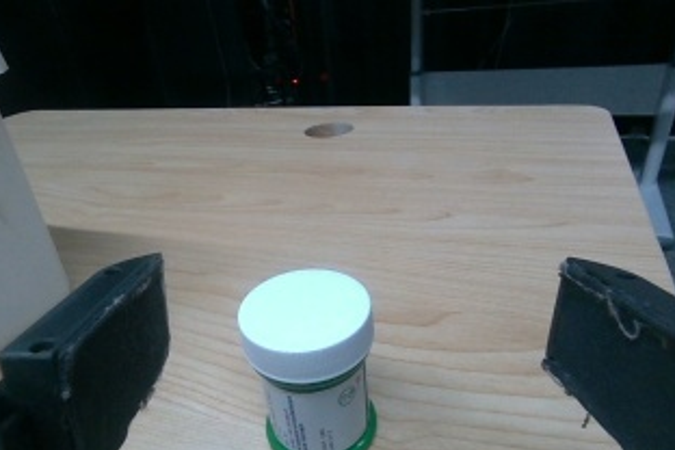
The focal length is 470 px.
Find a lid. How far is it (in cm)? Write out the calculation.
Location: (306, 308)
Edge pixels: (242, 334), (371, 318)
Apparent size = √((371 − 242)² + (334 − 318)²) = 130 px
Actual size ≈ 3.7 cm
Distance from the camera = focal length × actual size ÷ apparent size = 470 × 3.7 ÷ 130 = 13.4 cm
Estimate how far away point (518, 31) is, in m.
1.482
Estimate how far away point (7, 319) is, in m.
0.216
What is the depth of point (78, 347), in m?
0.065
